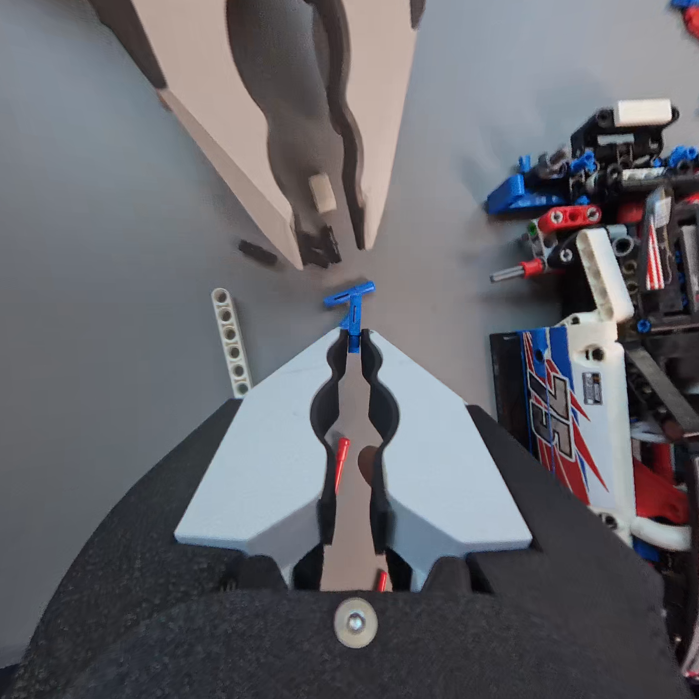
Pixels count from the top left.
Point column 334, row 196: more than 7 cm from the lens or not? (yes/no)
yes
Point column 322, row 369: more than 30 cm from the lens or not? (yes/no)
no
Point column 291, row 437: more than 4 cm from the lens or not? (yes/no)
yes
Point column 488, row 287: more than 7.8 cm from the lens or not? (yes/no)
yes
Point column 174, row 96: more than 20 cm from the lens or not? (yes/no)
no
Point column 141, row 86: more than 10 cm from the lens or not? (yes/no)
yes
